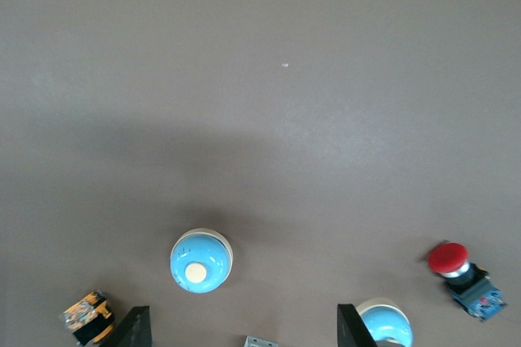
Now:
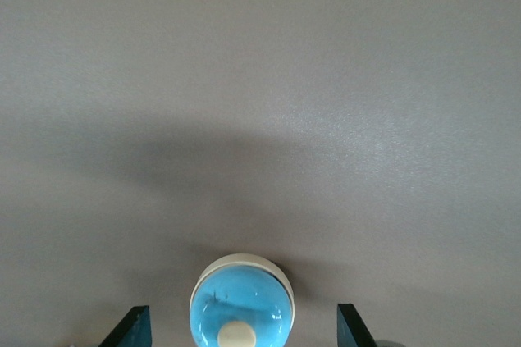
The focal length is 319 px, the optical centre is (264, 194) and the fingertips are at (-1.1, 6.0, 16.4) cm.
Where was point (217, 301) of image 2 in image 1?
[185, 253]
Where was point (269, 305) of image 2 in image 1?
[215, 255]
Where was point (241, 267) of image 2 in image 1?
[200, 235]
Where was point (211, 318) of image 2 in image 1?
[181, 262]
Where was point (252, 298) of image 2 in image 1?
[205, 251]
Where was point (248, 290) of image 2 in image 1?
[203, 247]
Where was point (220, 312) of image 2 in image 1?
[186, 259]
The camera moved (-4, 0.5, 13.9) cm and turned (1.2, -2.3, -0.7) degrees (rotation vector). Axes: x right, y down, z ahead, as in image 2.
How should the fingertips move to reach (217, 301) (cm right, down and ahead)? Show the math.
Same point in image 1: (185, 253)
Lens distortion: small
With the camera's turn undone = (185, 253) rotated by (-1.2, 2.3, 0.7) degrees = (197, 258)
Shift in y = 258 − 301 = -43 px
Pixels from centre = 258 − 194 = 64 px
Depth = (focal length × move down − pixels from centre × move ahead) / shift = (319 × 0.5 − 64 × 13.9) / (-43) = (159.5 − 889.6) / (-43) = -730.1 / (-43) = 17.0 cm
Right of the camera = (x − centre x) × depth / focal length = (217 − 264) × 17.0 / 319 = -2.5 cm
Down from the camera = (y − centre y) × depth / focal length = (301 − 194) × 17.0 / 319 = 5.7 cm
Offset = (right, down, depth) − fingertips = (-2.5, 5.7, 17.0) − (-1.1, 6.0, 16.4) = (-1.4, -0.3, 0.6) cm
Is that point where the fingertips would close? maybe
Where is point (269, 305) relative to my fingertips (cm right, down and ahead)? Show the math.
Same point in image 1: (215, 255)
Lens distortion: small
With the camera's turn undone = (215, 255) rotated by (-1.2, 2.3, 0.7) degrees = (227, 261)
Shift in y = 261 − 305 = -44 px
Pixels from centre = 261 − 194 = 67 px
Depth = (focal length × move down − pixels from centre × move ahead) / shift = (319 × 0.5 − 67 × 13.9) / (-44) = (159.5 − 931.3) / (-44) = -771.8 / (-44) = 17.5 cm
Right of the camera = (x − centre x) × depth / focal length = (269 − 264) × 17.5 / 319 = 0.3 cm
Down from the camera = (y − centre y) × depth / focal length = (305 − 194) × 17.5 / 319 = 6.1 cm
Offset = (right, down, depth) − fingertips = (0.3, 6.1, 17.5) − (-1.1, 6.0, 16.4) = (1.4, 0.1, 1.1) cm
Is that point where the fingertips would close? maybe
